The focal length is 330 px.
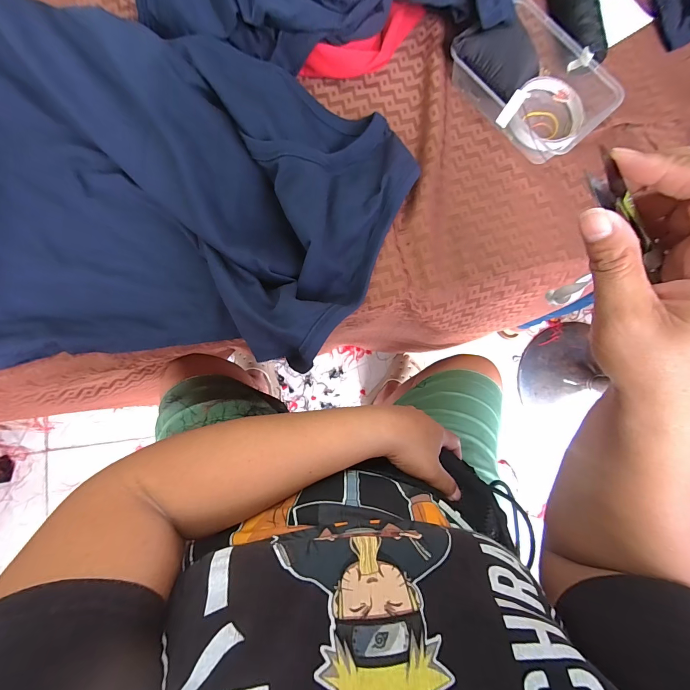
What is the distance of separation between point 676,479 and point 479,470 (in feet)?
0.868

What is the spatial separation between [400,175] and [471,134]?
0.122m

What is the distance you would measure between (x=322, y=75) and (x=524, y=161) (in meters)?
0.251

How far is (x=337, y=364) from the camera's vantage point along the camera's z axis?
100.6 centimetres

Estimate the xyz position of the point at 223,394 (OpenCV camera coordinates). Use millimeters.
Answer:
(-180, 73, 486)

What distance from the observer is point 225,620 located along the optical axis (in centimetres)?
15.9

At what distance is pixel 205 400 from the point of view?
47.2 cm

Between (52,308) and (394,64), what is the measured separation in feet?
1.491

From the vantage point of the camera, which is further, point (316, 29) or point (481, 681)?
point (316, 29)

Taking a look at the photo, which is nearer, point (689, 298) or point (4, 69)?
point (689, 298)

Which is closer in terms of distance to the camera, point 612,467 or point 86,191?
point 612,467

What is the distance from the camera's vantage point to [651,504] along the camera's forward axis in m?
0.203

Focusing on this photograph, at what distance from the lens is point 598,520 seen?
0.758 ft

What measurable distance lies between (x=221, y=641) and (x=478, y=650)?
122 mm

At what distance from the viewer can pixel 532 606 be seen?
0.179 metres

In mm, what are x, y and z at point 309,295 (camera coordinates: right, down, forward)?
(-33, -46, 309)

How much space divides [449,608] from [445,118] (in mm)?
458

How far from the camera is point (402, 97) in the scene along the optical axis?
0.385 meters

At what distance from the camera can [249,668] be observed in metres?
0.141

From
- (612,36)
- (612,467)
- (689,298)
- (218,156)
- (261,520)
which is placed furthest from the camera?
(612,36)

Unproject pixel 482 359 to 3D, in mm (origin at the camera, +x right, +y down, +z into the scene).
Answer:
(246, 26, 587)

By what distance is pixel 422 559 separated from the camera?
0.198 meters

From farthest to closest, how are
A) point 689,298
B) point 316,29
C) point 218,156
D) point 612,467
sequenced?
point 316,29 > point 218,156 > point 612,467 > point 689,298
